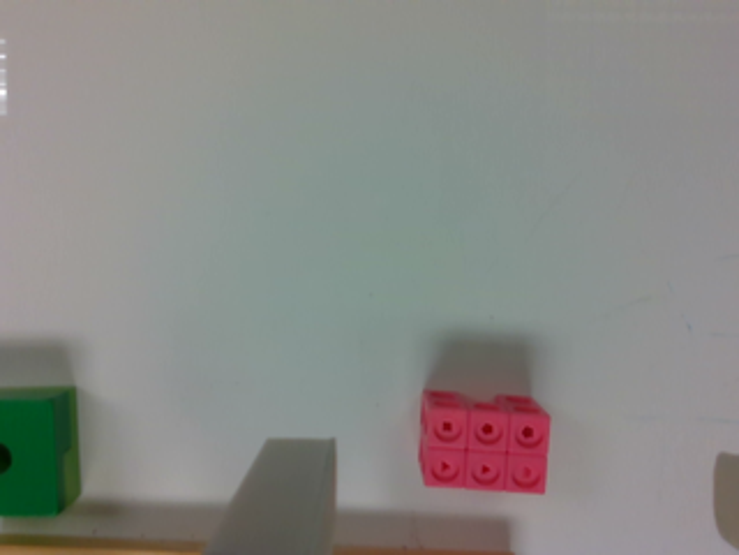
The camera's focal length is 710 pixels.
**Question:** How far into the scene is pixel x=673, y=269, counting from the camera? A rough figure will do.
**Answer:** About 0.37 m

**Question:** What is the distance between the camera and pixel x=109, y=391? A rough figure will do.
**Answer:** About 0.38 m

**Question:** Please tell me the depth of pixel x=312, y=149 as seen from the camera. A rough figure will do.
**Answer:** About 0.37 m

**Question:** I'd like the distance from the camera to pixel x=398, y=82. A rough figure will do.
**Answer:** About 0.37 m

